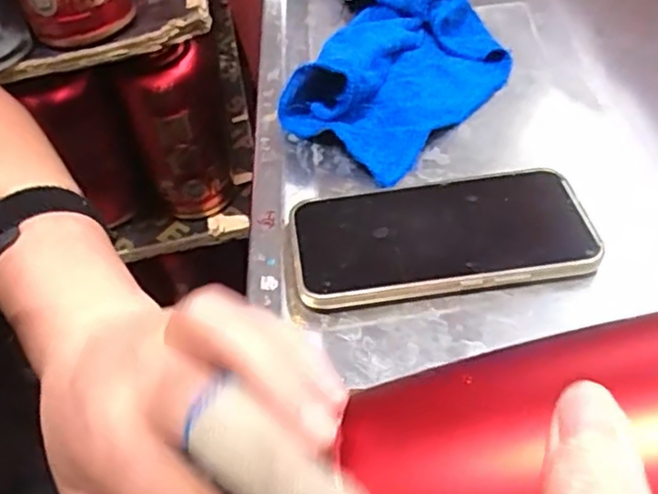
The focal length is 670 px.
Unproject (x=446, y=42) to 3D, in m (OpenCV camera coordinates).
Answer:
(0.088, -0.154, 0.507)

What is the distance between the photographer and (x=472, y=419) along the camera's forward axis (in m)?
0.196

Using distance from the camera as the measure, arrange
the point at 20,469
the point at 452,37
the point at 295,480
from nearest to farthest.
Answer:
the point at 295,480, the point at 20,469, the point at 452,37

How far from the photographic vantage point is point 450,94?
0.468 metres

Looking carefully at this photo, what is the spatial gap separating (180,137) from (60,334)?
32.0 cm

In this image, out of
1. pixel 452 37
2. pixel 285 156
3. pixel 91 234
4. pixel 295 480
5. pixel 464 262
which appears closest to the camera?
pixel 295 480

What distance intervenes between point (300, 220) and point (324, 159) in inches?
2.79

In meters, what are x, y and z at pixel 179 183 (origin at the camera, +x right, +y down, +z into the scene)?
(-0.137, -0.058, 0.604)

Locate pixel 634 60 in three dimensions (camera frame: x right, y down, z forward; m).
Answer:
(0.223, -0.136, 0.499)

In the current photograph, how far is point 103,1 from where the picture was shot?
18.00 inches

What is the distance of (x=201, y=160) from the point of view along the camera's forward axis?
0.594m

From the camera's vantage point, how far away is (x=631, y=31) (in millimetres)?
520

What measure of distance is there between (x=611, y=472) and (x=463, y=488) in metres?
0.053

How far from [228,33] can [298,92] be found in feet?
1.628

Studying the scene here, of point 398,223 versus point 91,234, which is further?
point 398,223

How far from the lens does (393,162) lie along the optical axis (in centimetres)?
41.7

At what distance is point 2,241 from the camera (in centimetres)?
30.6

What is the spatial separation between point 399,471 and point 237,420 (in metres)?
0.054

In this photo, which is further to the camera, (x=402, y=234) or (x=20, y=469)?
(x=402, y=234)

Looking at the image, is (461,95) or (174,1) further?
(174,1)

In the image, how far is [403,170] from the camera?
1.364 ft

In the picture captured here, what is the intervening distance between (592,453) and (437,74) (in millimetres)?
371

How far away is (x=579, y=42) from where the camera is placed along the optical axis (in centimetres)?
51.3
